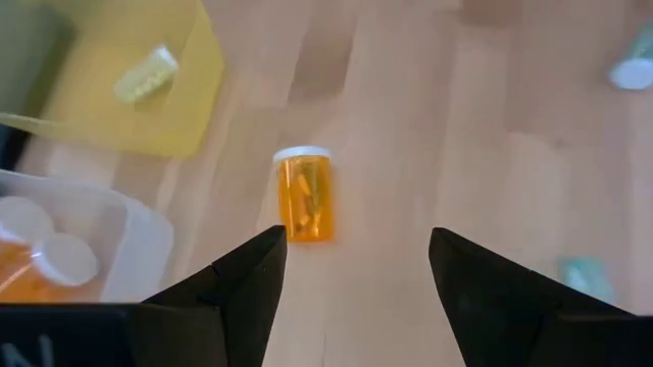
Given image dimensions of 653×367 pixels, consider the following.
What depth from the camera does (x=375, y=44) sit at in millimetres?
305

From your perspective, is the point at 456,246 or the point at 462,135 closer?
the point at 456,246

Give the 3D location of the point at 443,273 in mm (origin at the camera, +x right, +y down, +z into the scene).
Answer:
(33, 25, 94)

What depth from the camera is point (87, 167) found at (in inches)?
11.85

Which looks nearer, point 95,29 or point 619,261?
point 619,261

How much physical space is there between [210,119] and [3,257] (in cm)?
18.7

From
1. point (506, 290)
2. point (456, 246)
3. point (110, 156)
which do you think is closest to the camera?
point (506, 290)

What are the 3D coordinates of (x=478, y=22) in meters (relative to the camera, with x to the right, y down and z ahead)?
(0.136, -0.151, 0.300)

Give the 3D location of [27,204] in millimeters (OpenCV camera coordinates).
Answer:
(-245, 14, 265)

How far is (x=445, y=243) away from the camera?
92 millimetres

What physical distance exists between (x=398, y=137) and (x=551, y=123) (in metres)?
0.125

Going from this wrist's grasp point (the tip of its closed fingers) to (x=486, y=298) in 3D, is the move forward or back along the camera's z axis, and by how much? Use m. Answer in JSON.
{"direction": "back", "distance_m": 0.036}

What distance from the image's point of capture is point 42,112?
31.6 cm

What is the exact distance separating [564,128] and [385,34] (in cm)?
17.4

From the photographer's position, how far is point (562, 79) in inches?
10.98

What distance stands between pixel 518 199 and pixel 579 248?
0.177 ft

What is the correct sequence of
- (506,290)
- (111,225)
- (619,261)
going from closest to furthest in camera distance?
1. (506,290)
2. (619,261)
3. (111,225)

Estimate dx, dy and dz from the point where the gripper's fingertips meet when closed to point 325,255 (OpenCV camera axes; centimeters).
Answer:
(-1.3, 3.4, 15.0)

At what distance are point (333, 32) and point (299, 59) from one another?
42 millimetres

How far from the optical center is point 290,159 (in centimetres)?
24.1

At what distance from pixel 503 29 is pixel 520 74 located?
0.159 ft

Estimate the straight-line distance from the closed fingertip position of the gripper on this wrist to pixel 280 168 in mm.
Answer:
151

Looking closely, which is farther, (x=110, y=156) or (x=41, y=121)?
(x=110, y=156)

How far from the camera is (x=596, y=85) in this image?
27.4 centimetres

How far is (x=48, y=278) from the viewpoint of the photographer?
245 millimetres

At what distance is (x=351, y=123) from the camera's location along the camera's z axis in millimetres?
287

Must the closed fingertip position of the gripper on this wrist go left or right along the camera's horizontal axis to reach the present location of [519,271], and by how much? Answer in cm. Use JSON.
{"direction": "right", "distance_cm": 3.2}
